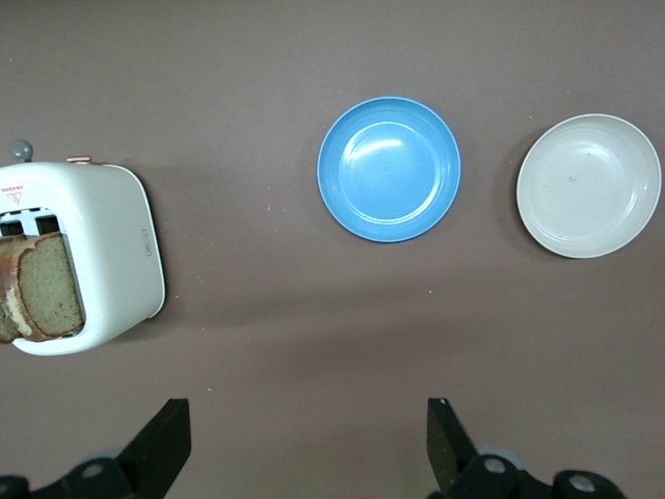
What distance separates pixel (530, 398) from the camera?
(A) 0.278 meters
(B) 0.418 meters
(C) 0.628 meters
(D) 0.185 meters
C

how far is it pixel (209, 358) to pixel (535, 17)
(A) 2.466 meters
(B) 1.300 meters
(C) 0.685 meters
C

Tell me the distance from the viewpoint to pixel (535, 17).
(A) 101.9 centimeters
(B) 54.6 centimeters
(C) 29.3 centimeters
B

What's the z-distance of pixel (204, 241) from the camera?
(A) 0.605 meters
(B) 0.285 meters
A

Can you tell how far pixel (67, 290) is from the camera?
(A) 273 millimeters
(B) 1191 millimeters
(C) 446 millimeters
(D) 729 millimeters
C

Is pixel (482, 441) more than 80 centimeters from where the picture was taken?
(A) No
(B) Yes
A

